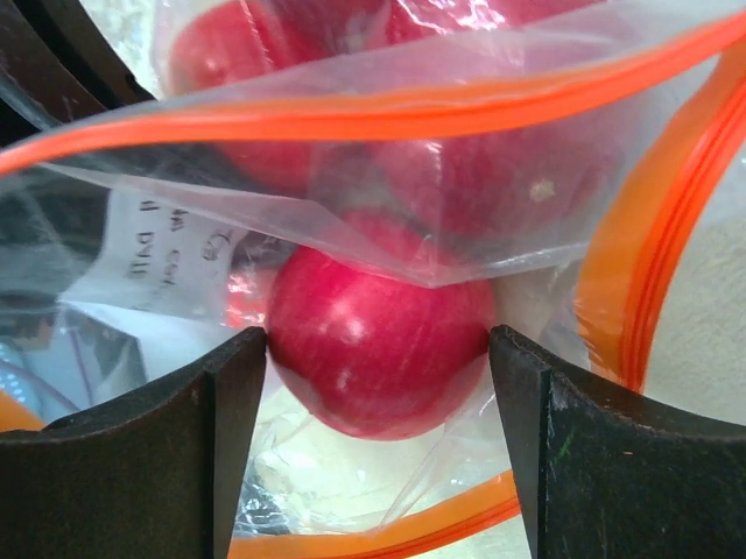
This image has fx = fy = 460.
Input: Find: distance between gripper tips and the red apple at [381, 355].
Output: ~20 mm
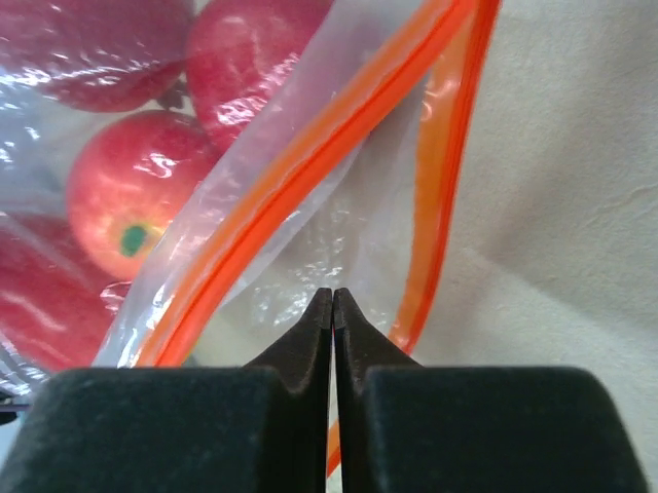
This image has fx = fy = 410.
Input: Find: distance between gripper tips and the red apple at [138, 172].
Output: ~89 mm
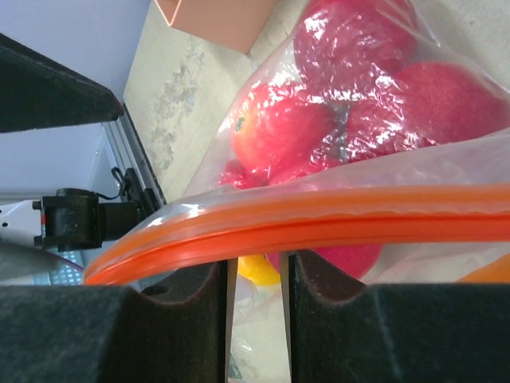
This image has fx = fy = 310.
Input: Find: distance between gripper tips and the orange zip strip at [459, 213].
Output: ~86 mm
